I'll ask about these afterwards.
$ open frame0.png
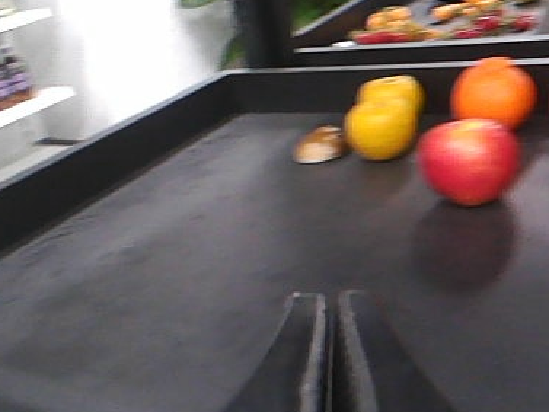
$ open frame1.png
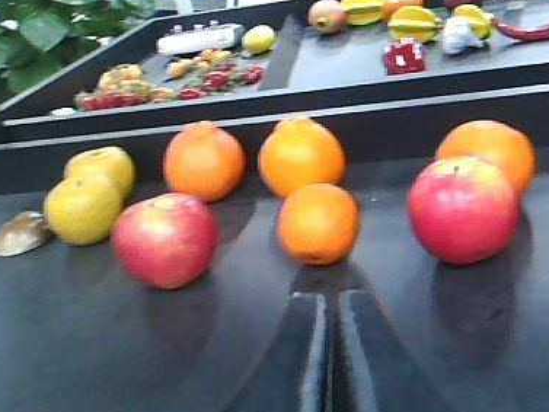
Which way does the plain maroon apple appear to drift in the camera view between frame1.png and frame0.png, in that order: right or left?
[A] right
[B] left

A

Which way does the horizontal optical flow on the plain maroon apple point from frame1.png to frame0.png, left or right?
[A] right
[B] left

A

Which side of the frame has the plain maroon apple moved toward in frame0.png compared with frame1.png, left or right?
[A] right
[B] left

A

